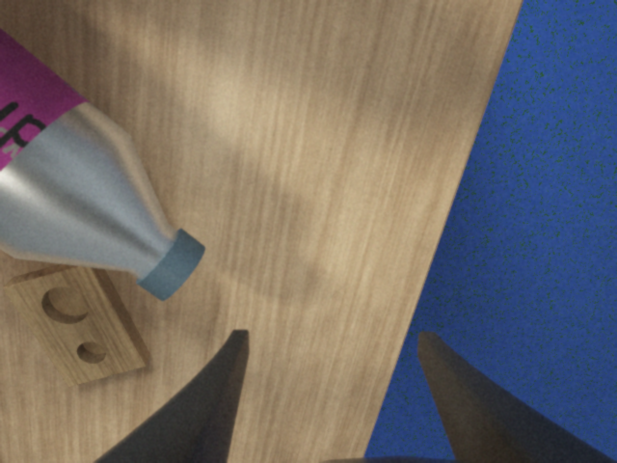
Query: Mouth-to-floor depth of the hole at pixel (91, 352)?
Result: 0.8 centimeters.
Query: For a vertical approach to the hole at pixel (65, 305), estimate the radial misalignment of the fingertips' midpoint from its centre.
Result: 12.7 centimeters.
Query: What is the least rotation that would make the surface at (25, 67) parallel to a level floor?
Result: 78°.
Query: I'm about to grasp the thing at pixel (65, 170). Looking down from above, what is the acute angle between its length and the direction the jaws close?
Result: 44°.
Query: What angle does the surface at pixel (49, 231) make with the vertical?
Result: 62°.
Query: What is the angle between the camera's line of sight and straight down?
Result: 25°.
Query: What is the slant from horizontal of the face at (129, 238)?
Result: 37°.
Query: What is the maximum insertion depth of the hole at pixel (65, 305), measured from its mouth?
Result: 0.7 centimeters.
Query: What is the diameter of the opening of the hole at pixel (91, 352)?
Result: 1.5 centimeters.
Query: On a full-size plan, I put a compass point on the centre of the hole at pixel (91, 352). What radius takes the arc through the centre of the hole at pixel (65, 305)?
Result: 3.1 centimeters.
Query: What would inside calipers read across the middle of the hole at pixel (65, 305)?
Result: 2.2 centimeters.
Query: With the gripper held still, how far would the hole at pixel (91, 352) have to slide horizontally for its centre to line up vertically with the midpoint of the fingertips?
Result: 13.0 centimeters.
